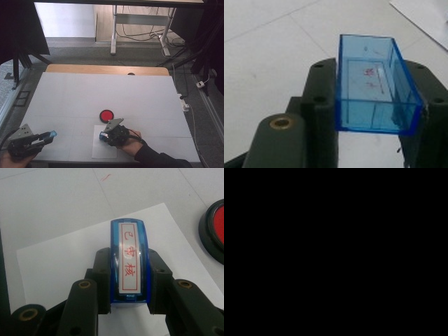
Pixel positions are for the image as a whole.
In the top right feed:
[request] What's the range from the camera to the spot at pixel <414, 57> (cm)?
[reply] roughly 25 centimetres
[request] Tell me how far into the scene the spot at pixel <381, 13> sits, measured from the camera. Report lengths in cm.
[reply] roughly 28 centimetres
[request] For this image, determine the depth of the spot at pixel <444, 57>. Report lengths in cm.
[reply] roughly 25 centimetres
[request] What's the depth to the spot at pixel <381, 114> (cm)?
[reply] roughly 9 centimetres
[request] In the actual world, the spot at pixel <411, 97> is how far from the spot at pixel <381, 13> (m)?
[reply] roughly 0.20 metres
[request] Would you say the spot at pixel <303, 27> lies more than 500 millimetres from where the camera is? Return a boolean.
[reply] false
